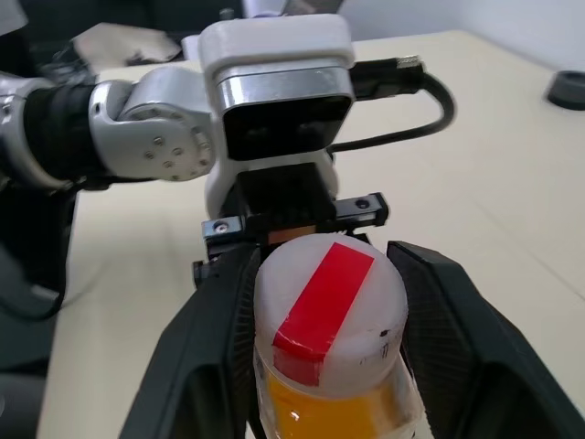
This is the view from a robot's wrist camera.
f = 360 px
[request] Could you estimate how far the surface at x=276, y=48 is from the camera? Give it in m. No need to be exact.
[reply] roughly 0.10 metres
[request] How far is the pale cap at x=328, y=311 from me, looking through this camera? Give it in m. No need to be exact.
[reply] roughly 0.08 metres
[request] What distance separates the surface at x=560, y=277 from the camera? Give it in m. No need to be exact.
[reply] roughly 0.30 metres
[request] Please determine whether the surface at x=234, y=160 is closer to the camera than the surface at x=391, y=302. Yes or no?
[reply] no
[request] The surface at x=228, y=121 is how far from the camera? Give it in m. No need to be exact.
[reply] roughly 0.11 metres
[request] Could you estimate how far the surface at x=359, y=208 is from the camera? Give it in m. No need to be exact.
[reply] roughly 0.16 metres
